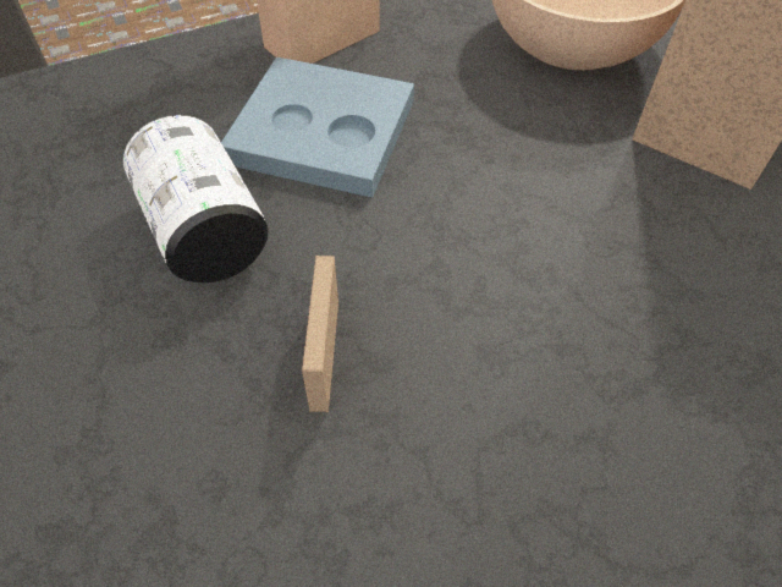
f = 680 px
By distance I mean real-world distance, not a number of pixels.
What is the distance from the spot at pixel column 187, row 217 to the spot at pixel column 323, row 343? 12.7 cm
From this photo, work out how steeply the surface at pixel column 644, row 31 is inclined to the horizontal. 85°
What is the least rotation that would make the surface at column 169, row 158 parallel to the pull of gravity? 79°
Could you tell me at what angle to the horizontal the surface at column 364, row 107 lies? 0°
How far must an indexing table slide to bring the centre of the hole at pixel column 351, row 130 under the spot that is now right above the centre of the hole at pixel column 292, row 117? 5.3 cm
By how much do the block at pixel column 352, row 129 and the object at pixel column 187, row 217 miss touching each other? 1.3 cm
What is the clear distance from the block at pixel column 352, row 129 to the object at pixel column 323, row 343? 10.7 cm
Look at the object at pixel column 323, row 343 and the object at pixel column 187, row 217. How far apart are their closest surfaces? 5.3 cm
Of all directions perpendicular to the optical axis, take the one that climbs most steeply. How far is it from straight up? 54°
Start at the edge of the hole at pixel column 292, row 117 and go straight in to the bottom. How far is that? 0.6 cm
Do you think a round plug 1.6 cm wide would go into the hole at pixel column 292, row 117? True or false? True
